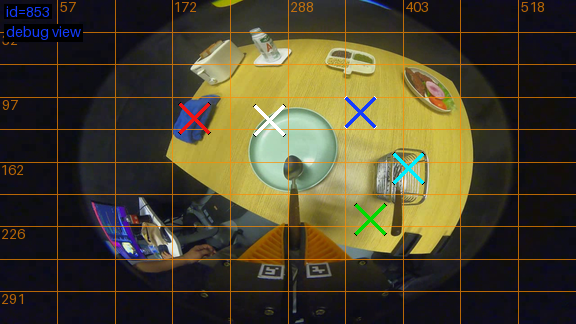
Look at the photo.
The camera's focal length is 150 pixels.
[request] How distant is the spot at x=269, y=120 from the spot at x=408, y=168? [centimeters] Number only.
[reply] 36.4
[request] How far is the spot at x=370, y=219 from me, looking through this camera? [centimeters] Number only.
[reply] 27.6
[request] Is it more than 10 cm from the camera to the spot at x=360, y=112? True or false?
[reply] True
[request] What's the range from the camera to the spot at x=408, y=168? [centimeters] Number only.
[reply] 25.8
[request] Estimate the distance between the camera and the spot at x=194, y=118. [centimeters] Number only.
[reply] 38.7
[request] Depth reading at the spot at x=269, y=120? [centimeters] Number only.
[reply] 35.5
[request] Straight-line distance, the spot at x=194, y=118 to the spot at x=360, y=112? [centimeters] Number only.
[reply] 50.0
